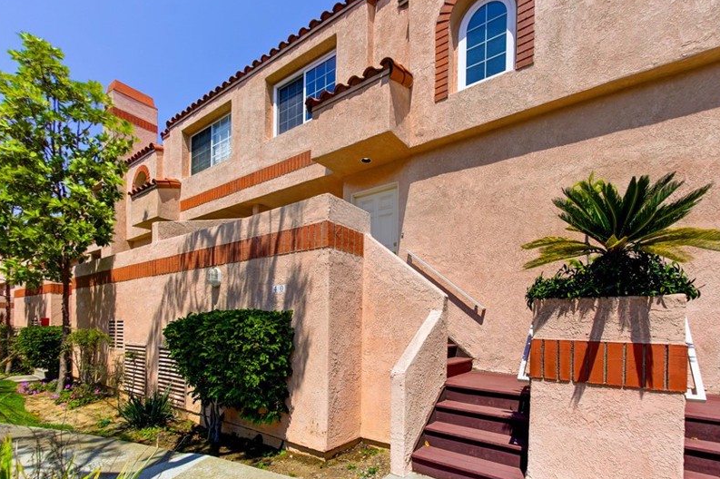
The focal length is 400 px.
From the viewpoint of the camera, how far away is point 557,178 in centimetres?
581

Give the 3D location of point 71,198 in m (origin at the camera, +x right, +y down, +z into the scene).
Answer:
(-7.14, -1.07, 10.19)

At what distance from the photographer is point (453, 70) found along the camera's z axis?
692 cm

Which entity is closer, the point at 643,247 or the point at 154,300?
the point at 643,247

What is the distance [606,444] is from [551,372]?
0.67 metres

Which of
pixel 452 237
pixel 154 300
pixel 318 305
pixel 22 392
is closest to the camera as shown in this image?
pixel 318 305

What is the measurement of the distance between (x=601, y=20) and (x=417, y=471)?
6349 mm

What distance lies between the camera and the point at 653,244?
3.36 metres

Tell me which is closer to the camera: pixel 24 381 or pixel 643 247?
pixel 643 247

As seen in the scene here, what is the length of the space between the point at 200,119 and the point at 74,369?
775 centimetres

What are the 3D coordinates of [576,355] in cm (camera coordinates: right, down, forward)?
(195, 103, 356)

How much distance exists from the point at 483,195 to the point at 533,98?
168cm

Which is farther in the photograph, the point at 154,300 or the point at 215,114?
the point at 215,114

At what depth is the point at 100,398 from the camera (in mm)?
9763

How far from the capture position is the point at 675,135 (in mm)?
4979

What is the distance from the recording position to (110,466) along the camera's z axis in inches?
220

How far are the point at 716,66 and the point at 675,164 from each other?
1.31 m

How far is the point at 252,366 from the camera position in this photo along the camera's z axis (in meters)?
5.44

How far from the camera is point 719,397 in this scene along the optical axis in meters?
4.53

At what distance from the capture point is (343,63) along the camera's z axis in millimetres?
8283

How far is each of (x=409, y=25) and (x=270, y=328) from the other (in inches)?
238

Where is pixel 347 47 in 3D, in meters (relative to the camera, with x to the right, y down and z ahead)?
(-0.26, -4.10, 8.21)

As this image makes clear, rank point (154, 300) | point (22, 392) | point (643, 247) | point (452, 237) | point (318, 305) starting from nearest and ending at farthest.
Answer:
1. point (643, 247)
2. point (318, 305)
3. point (452, 237)
4. point (154, 300)
5. point (22, 392)
